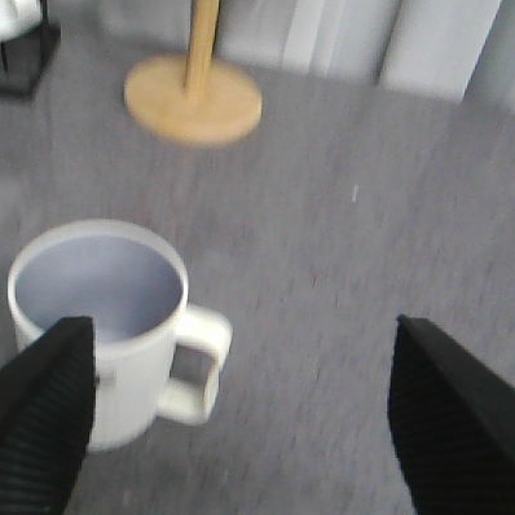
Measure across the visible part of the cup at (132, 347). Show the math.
Actual size: about 13.6 cm
Opposite edges: (51, 230), (185, 424)
Apparent size = sqrt((185 - 51)^2 + (424 - 230)^2) = 236 px
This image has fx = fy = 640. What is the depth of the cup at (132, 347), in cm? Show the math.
Distance = focal length * actual size / apparent size = 640 * 13.6 / 236 = 36.9 cm
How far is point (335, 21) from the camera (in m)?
0.662
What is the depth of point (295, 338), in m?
0.424
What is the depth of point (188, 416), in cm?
36.5
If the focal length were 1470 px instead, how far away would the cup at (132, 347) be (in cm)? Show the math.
Distance = focal length * actual size / apparent size = 1470 * 13.6 / 236 = 84.7 cm
